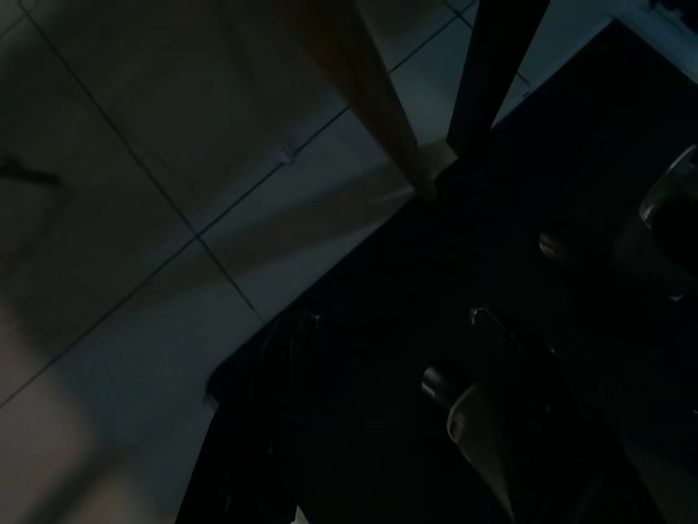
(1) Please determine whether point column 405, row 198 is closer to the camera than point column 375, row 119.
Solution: nope
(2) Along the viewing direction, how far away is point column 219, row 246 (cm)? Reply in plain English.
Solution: Point column 219, row 246 is at a depth of 76.8 cm.
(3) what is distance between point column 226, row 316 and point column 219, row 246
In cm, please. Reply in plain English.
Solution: Taking depth into account, point column 226, row 316 and point column 219, row 246 are 12.2 cm apart.
